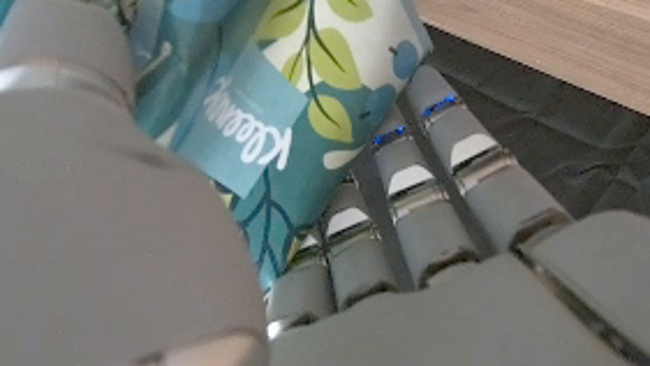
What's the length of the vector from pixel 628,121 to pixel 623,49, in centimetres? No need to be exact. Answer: Best guess: 12 centimetres.
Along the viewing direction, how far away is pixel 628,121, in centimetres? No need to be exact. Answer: I'd estimate 52 centimetres.
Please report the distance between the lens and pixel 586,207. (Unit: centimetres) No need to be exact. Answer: About 52 centimetres from the camera.
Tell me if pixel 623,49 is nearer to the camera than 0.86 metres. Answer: yep
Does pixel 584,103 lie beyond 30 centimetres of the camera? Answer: yep
